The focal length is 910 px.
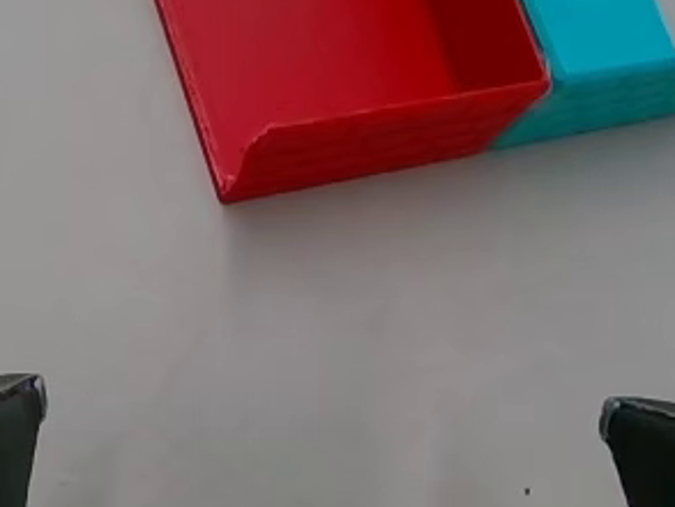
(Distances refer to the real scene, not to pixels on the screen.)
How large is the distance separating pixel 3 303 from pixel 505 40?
128mm

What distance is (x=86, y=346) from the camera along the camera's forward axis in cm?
18.1

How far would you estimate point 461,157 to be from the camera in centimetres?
23.2

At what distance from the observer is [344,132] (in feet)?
0.635

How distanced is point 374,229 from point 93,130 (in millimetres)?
67

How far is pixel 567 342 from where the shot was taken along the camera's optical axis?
0.724 feet

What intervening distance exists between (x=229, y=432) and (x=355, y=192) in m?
0.066

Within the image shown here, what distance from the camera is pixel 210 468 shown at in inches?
7.06

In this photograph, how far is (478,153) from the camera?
0.233m

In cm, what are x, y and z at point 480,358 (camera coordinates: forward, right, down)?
(21.1, 3.2, 2.4)

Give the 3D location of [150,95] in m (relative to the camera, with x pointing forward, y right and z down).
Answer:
(0.210, -0.043, -0.036)

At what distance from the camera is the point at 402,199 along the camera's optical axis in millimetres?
221

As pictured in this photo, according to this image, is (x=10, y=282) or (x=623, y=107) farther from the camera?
(x=623, y=107)

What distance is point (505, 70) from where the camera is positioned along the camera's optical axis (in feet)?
0.726

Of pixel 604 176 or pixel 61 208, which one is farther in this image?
pixel 604 176

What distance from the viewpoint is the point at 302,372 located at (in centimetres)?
19.5

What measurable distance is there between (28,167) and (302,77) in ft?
0.226

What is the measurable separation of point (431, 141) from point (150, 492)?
0.333 ft

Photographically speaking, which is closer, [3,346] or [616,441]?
[616,441]

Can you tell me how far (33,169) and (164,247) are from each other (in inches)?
1.27

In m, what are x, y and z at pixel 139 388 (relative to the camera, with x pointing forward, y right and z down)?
(0.181, -0.040, 0.027)

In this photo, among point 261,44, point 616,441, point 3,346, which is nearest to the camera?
point 616,441

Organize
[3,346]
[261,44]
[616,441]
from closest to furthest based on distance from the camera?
[616,441]
[3,346]
[261,44]
